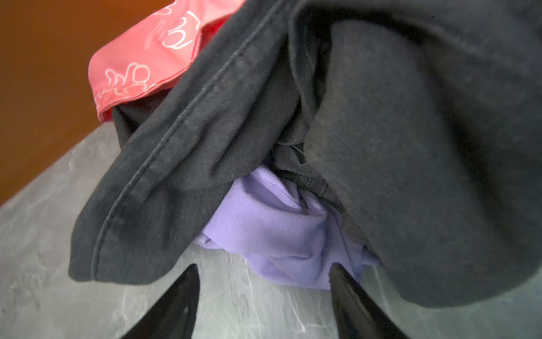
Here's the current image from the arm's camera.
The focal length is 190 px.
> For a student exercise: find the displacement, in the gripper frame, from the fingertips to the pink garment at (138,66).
left 11.7cm; up 8.4cm; forward 13.8cm
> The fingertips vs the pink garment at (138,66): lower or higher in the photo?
lower
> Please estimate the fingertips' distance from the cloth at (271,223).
~4.5cm
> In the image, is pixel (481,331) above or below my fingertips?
below
